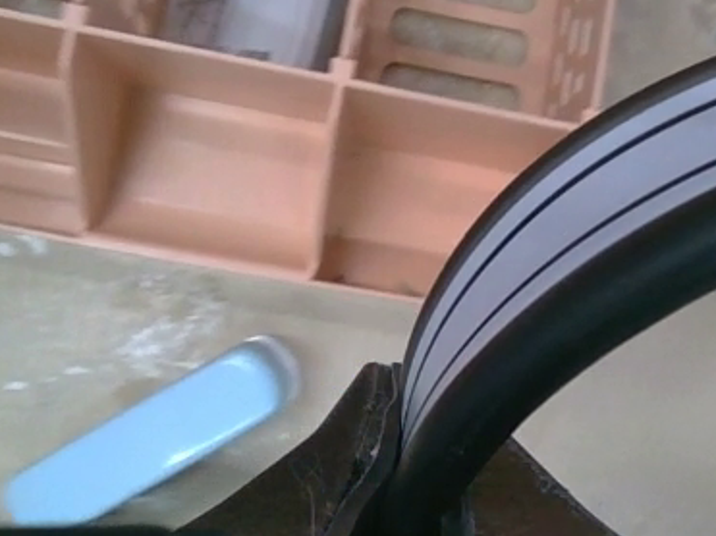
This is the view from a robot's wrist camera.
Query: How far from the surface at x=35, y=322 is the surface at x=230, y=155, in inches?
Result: about 4.0in
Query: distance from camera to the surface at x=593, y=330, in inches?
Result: about 2.8in
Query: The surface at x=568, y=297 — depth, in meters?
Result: about 0.072m
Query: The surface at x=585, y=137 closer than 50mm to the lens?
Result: no
